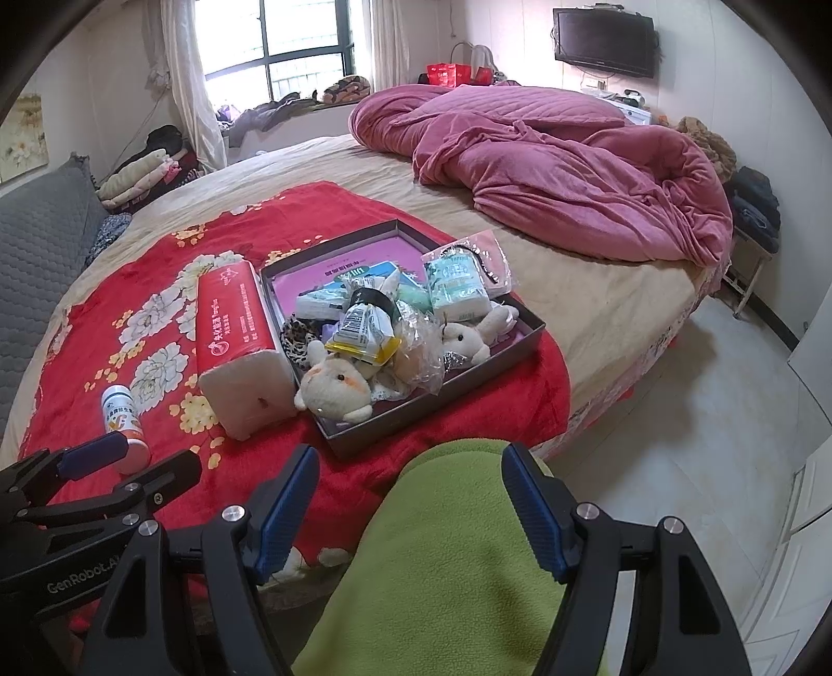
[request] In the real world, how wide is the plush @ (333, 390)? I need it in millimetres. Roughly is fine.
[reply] ~52 mm
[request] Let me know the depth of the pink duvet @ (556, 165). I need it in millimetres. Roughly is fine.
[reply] ~431 mm
